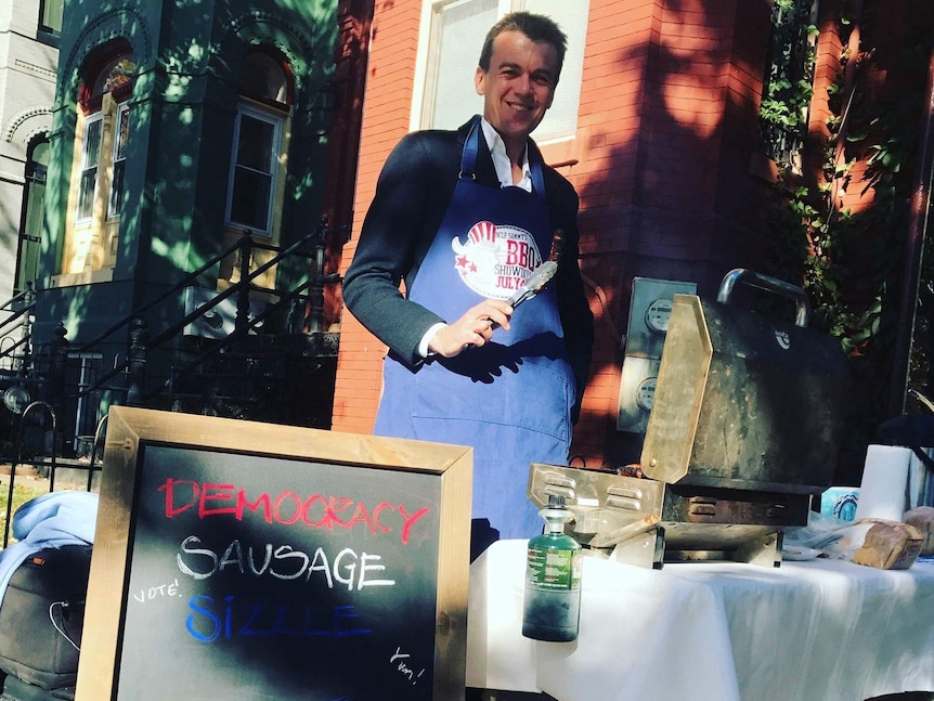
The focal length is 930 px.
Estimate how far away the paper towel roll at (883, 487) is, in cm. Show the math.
Edge pixels: (887, 445), (880, 519)
Actual span ≈ 23.9 cm
Span in pixels = √((887 - 880)² + (519 - 445)²) = 74 px
Distance = focal length × actual span / span in pixels = 930 × 23.9 / 74 = 300.4 cm
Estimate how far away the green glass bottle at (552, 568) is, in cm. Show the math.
Edge pixels: (558, 494), (549, 642)
Actual span ≈ 32.2 cm
Span in pixels = √((558 - 549)² + (642 - 494)²) = 148 px
Distance = focal length × actual span / span in pixels = 930 × 32.2 / 148 = 202.3 cm
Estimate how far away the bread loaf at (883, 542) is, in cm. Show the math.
Edge pixels: (855, 552), (920, 552)
Actual span ≈ 17.5 cm
Span in pixels = 920 - 855 = 65 px
Distance = focal length × actual span / span in pixels = 930 × 17.5 / 65 = 250.4 cm
